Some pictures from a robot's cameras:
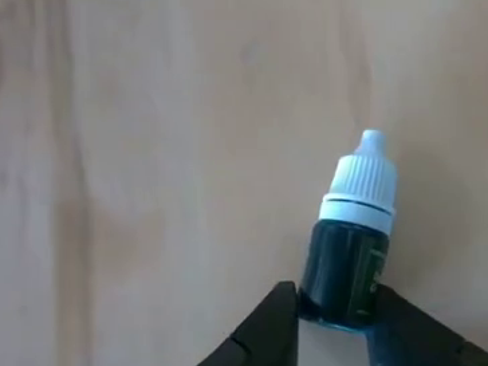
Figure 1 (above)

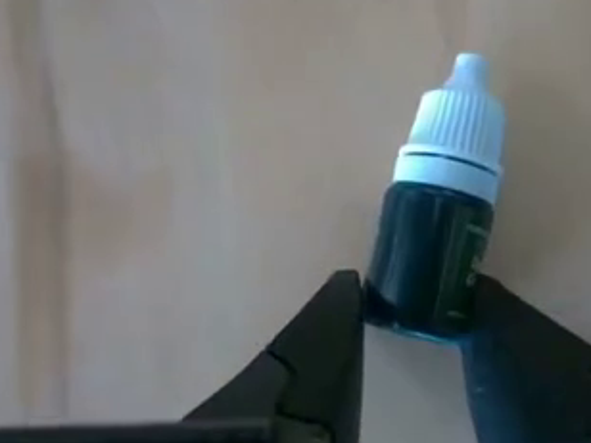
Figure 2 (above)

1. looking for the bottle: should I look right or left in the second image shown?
right
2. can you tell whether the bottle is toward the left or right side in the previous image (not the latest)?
right
